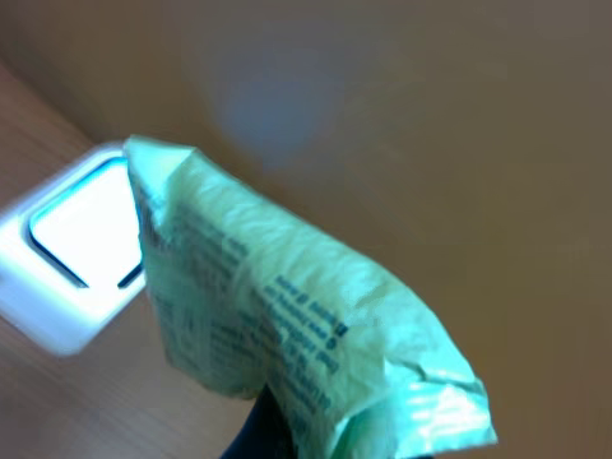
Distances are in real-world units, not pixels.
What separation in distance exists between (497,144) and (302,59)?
0.13 m

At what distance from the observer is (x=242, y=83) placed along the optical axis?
29.5 centimetres

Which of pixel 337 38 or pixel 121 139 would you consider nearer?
pixel 337 38

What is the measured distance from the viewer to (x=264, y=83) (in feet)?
0.94

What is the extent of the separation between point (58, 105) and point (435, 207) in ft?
1.13

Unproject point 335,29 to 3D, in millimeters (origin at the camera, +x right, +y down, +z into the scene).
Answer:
(18, -116, 238)

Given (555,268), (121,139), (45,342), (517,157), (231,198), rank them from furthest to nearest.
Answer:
(121,139)
(45,342)
(555,268)
(517,157)
(231,198)

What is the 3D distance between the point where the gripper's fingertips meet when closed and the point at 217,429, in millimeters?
293

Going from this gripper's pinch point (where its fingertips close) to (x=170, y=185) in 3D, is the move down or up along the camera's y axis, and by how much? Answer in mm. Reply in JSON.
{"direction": "up", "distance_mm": 45}

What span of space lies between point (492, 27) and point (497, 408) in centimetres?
35.9

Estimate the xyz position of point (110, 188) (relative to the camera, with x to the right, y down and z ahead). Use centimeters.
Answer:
(-13.4, -2.9, 29.7)

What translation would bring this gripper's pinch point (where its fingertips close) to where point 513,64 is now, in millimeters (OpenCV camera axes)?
(99, -120, 109)

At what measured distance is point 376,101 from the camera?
9.99 inches

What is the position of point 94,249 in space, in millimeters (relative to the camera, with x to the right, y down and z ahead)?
(-139, 13, 287)

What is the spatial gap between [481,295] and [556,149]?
0.441 feet

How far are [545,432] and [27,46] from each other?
603mm

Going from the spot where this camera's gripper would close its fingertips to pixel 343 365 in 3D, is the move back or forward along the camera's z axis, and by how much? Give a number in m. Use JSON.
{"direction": "back", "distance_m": 0.034}

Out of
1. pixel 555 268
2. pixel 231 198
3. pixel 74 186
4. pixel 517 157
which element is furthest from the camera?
pixel 74 186

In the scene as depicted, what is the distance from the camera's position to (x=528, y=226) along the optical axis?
0.26 meters

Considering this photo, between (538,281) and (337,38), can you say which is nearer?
(337,38)

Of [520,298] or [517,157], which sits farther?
[520,298]

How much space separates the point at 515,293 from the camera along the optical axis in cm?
29.7

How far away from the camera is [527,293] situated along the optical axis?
29.2 centimetres

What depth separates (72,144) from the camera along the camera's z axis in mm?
382

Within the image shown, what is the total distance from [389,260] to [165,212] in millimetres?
259

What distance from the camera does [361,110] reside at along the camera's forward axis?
26.2cm

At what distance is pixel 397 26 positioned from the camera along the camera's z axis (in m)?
0.22
